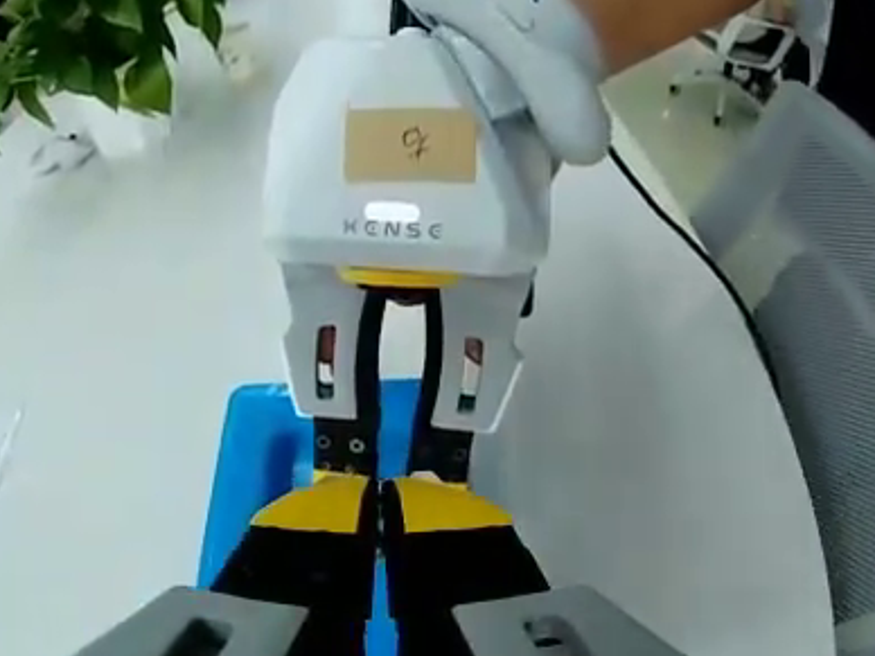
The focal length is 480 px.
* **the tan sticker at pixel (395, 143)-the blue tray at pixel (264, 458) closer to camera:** The tan sticker.
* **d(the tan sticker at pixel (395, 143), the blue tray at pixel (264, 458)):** 9 in.
